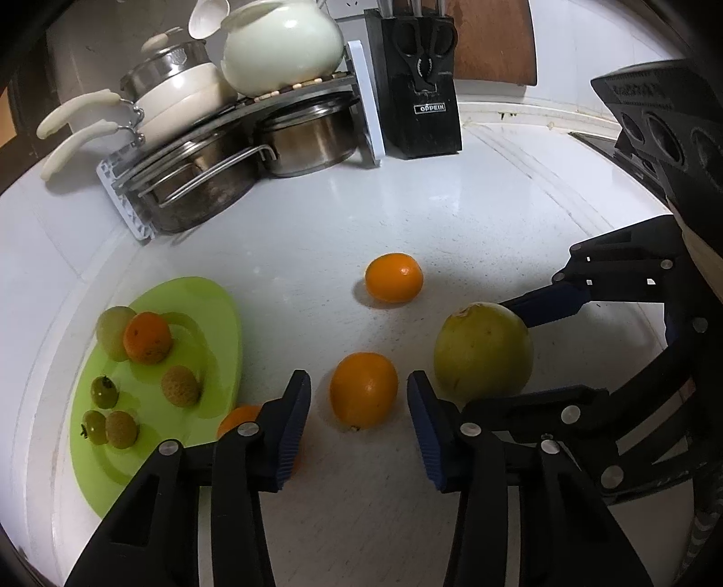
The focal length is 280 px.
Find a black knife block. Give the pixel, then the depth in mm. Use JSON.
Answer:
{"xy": [414, 90], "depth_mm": 262}

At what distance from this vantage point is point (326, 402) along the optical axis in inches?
5.69

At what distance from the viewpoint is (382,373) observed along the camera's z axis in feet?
0.407

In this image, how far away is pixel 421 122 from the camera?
289mm

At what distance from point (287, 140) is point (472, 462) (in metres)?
0.385

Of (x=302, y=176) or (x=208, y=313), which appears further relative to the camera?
(x=302, y=176)

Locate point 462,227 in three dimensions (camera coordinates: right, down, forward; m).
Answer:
(0.087, -0.067, 0.218)

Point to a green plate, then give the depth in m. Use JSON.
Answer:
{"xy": [213, 312], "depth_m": 0.187}

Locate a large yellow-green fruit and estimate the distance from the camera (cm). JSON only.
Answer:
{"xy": [482, 350], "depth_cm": 9.9}

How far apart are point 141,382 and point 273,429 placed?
179 millimetres

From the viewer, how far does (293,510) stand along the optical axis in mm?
107

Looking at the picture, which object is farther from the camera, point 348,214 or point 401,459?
point 348,214

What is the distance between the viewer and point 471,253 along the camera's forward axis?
195 mm

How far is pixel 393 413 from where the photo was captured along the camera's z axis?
0.133 m

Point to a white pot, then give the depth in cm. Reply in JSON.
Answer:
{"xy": [187, 96], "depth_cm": 22.7}

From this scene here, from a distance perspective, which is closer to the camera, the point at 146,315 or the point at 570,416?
the point at 570,416

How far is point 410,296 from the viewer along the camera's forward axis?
16.9 centimetres

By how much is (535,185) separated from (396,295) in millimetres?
236

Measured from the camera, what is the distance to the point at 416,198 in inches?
10.19

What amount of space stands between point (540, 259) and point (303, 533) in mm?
234

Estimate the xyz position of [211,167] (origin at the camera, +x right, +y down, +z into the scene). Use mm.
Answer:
(-184, -174, 282)
